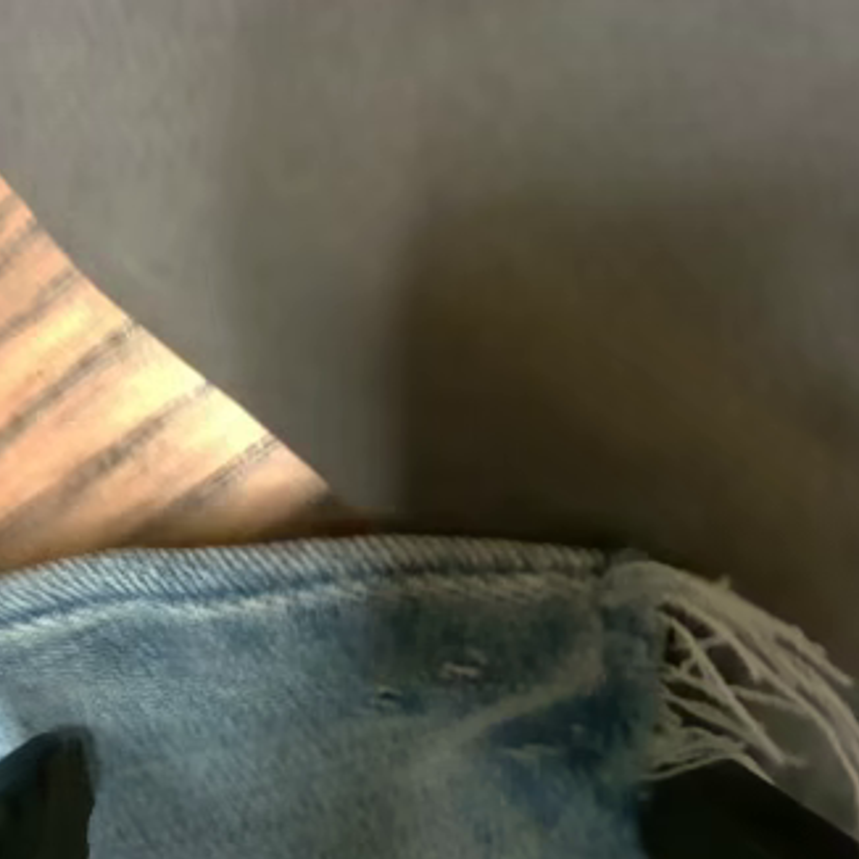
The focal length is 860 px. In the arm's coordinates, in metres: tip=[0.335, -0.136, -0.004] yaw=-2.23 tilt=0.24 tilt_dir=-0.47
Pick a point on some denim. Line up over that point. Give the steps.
Denim: pixel (364, 702)
Where the gripper would land: (366, 762)
Gap right in the picture ≈ -0.001 m
Gap up in the picture ≈ 0.007 m
Picture right, in the arm's axes = (cos(yaw), sin(yaw)) = (cos(-2.23), sin(-2.23)) = (-0.612, -0.790)
Picture up, in the arm's axes = (-sin(yaw), cos(yaw)) = (0.790, -0.612)
Move = gap right × picture right + gap up × picture up = -0.001 × (-0.612, -0.790) + 0.007 × (0.790, -0.612) = (0.006, -0.003) m
Goal = tip + move = (0.335, -0.136) + (0.006, -0.003) = (0.341, -0.139) m
Distance to move = √(0.006² + (-0.003)²) = 0.007 m
Lined up to begin with (within 0.02 m)? 0.007 < 0.02, so yes
